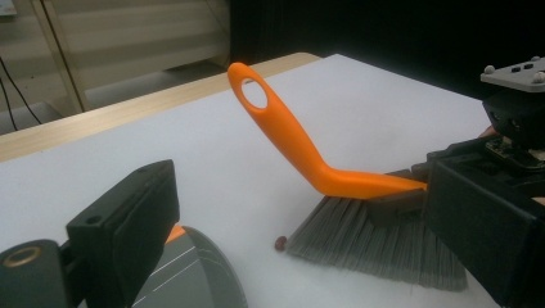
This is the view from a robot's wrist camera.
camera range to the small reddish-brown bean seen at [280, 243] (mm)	237
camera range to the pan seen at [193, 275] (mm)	207
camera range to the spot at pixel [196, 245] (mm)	219
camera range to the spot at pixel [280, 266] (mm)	221
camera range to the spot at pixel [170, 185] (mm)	84
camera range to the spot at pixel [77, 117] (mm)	401
